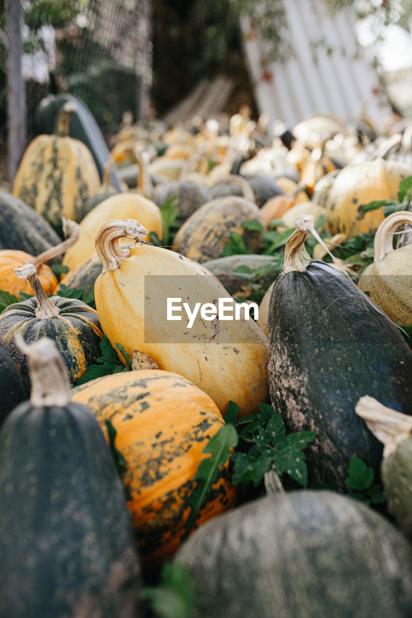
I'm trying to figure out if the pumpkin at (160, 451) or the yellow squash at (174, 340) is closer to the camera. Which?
the pumpkin
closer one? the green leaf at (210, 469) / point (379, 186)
the green leaf at (210, 469)
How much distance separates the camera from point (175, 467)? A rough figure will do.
75 cm
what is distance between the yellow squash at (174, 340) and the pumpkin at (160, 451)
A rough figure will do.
22 cm
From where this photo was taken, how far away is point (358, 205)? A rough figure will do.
134 cm
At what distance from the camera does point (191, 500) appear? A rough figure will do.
75 cm
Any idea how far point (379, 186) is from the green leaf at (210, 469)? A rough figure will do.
83 cm
